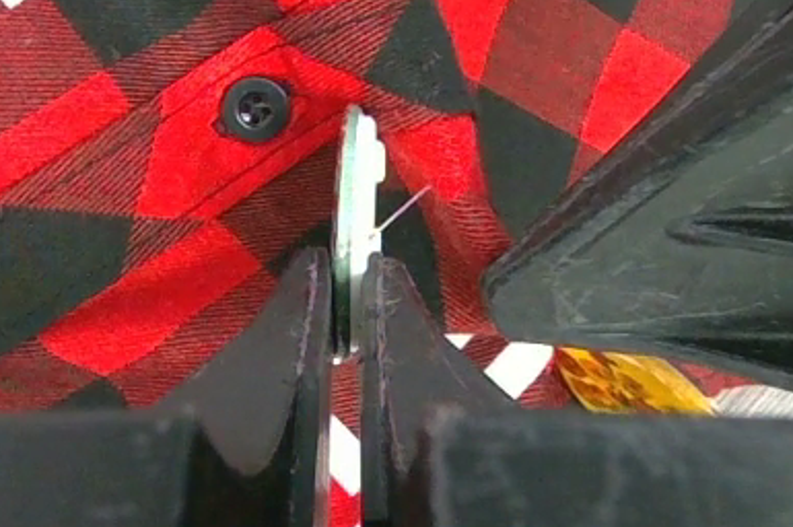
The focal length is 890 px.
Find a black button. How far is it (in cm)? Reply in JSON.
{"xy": [258, 101], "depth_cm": 15.4}
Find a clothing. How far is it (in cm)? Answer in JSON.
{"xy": [104, 165], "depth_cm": 15.2}
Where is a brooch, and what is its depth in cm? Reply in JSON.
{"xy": [361, 186], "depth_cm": 13.7}
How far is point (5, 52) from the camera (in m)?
0.148
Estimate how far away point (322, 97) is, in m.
0.156
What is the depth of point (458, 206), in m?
0.162
